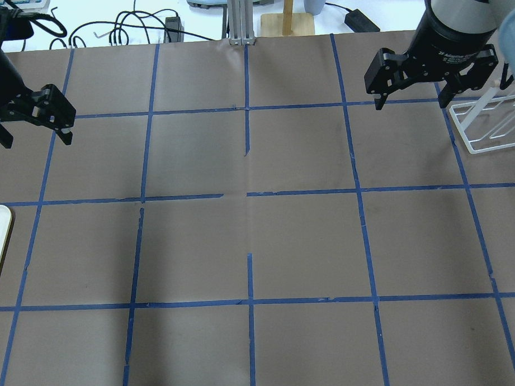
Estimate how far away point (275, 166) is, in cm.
90.9
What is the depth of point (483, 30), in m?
0.393
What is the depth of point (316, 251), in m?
0.824
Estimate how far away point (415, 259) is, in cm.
80.2
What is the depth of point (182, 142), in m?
0.951
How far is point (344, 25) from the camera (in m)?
1.171
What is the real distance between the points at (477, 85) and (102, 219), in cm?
74.6
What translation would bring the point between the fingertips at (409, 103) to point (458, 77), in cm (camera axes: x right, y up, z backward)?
3.5, 1.7, 6.6
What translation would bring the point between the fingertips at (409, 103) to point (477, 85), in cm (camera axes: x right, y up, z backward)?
6.3, 0.8, 6.0
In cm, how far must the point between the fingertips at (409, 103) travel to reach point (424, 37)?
15.4
